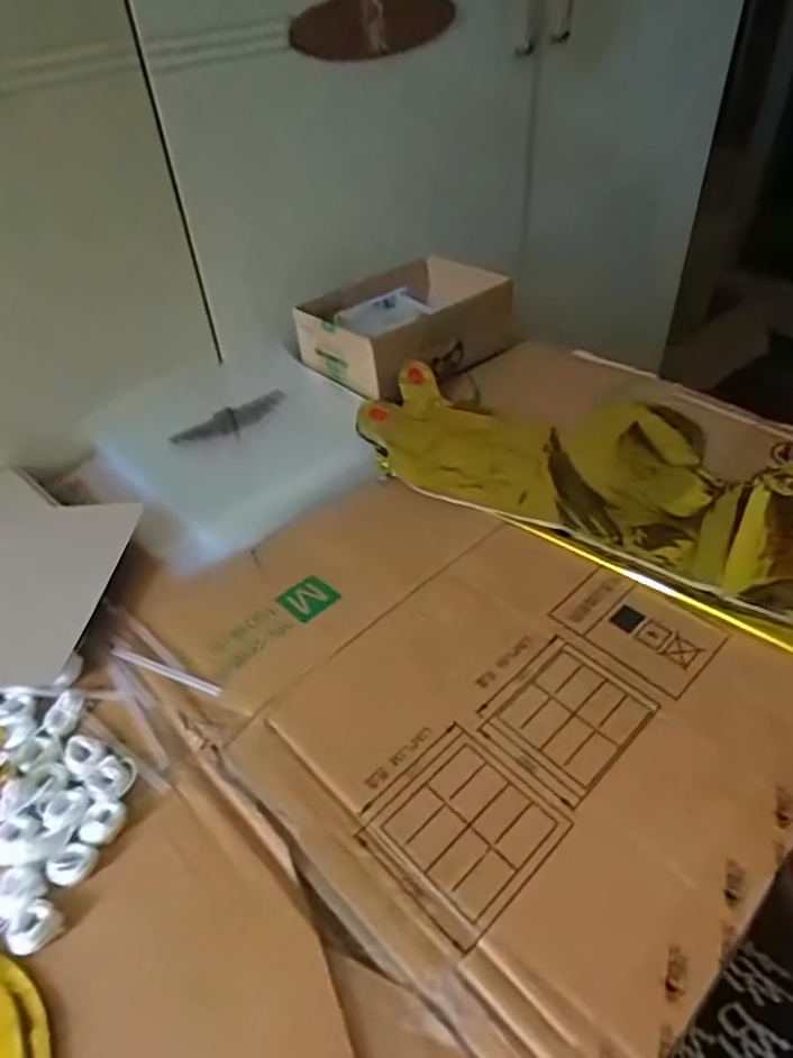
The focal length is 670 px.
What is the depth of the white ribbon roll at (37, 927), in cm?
30.4
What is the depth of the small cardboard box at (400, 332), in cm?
68.5
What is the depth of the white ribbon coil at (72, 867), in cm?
32.5
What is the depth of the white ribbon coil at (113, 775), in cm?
35.9
